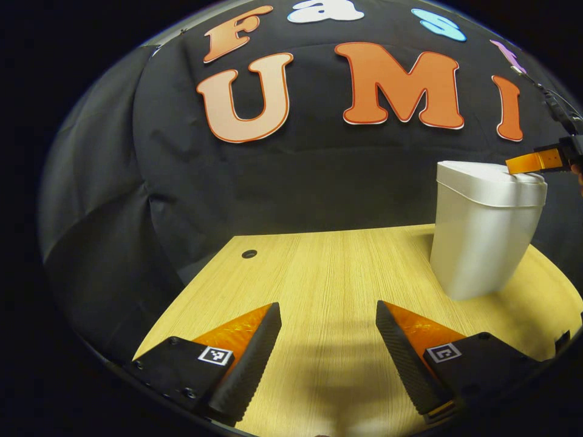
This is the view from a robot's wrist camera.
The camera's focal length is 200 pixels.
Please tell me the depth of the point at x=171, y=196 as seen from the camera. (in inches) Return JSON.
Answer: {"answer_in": 22.3}
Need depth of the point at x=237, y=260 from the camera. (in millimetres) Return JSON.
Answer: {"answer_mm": 604}
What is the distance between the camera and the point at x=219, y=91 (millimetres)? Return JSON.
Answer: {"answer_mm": 419}
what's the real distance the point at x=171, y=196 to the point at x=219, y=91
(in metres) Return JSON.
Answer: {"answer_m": 0.400}
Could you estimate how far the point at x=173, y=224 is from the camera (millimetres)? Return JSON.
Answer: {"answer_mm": 597}
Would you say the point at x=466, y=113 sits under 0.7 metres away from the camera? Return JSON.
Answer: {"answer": true}
